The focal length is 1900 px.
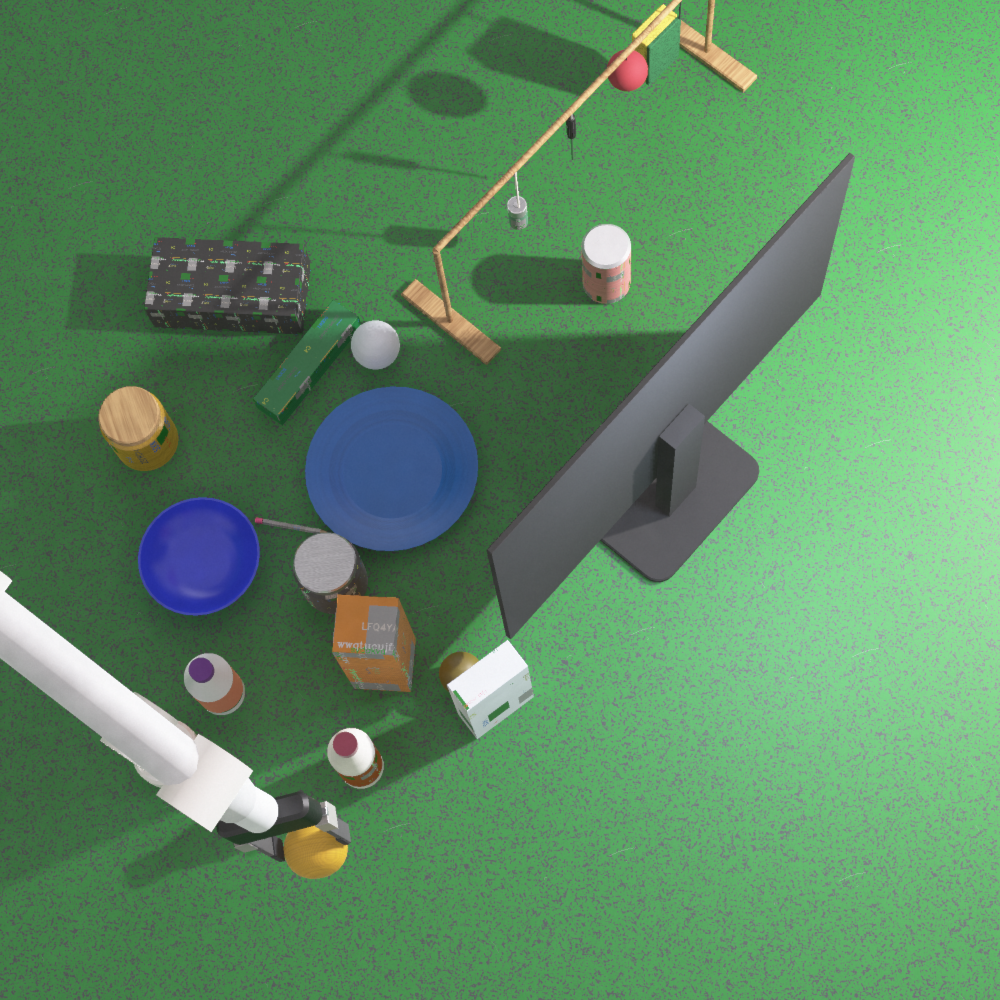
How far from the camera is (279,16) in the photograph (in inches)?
110.07

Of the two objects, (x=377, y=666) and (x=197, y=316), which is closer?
(x=377, y=666)

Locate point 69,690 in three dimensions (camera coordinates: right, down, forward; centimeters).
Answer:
(-40.6, 18.0, 179.0)

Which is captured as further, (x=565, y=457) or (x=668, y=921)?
(x=565, y=457)

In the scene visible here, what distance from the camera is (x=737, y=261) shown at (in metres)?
2.632

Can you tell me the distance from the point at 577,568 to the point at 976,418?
57.3 centimetres

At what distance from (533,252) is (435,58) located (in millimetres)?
344

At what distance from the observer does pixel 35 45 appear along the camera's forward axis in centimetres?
280.5

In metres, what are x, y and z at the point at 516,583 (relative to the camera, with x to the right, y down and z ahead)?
(0.019, 0.096, 2.184)

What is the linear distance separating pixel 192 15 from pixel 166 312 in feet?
1.656

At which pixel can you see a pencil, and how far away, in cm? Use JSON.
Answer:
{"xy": [288, 525], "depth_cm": 254.4}

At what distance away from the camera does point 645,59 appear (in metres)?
2.573

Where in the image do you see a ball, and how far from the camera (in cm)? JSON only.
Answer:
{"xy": [375, 344], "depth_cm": 255.6}

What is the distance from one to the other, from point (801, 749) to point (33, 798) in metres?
0.992

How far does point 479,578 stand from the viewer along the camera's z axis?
2513mm

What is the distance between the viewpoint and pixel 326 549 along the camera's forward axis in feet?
7.978

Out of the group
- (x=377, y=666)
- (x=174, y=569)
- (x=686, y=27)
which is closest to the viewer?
(x=377, y=666)

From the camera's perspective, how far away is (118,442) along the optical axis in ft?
8.158

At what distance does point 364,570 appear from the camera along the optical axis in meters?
2.483
